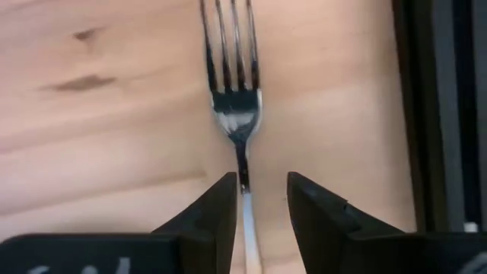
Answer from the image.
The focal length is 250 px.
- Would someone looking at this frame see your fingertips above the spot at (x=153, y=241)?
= yes
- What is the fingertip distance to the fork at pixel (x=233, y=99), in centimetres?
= 3.9
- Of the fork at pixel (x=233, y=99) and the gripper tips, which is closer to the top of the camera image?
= the fork at pixel (x=233, y=99)
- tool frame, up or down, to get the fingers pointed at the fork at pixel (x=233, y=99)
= up
